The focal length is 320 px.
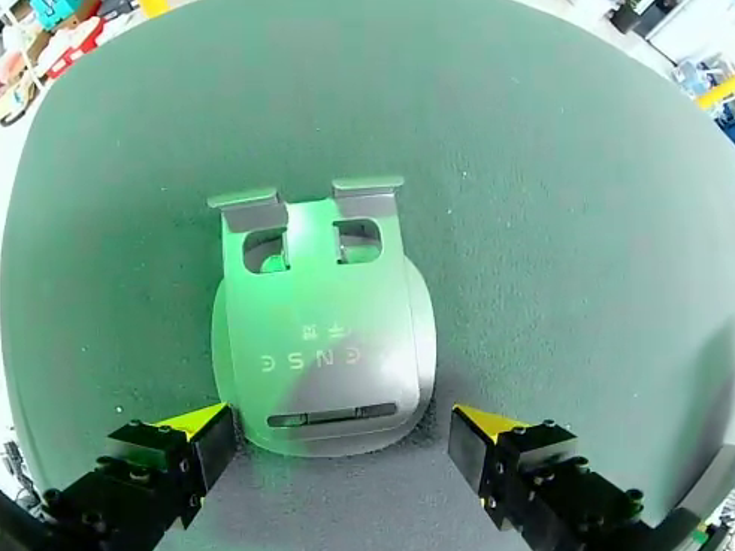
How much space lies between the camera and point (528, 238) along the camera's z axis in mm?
128

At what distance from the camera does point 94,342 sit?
0.098m

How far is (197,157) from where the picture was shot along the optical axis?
4.54 inches

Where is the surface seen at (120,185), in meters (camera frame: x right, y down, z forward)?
(-0.113, -0.044, 0.109)

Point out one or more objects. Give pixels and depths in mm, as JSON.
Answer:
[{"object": "metal phone stand", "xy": [321, 342], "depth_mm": 94}]

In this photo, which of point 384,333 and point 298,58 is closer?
point 384,333

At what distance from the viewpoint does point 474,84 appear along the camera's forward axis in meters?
0.137

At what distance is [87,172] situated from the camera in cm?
10.7

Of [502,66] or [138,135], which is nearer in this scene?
[138,135]

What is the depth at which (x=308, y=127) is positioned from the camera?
12.3 cm

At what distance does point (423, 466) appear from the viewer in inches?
4.31

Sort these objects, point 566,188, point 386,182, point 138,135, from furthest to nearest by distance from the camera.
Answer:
point 566,188 → point 138,135 → point 386,182

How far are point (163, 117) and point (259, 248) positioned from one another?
9.2cm

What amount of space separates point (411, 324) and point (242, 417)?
0.062 meters

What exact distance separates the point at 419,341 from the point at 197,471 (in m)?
0.087

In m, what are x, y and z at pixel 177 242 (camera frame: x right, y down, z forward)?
(-0.075, -0.014, 0.109)

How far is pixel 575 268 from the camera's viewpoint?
13.0cm

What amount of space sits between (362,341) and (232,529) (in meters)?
0.107
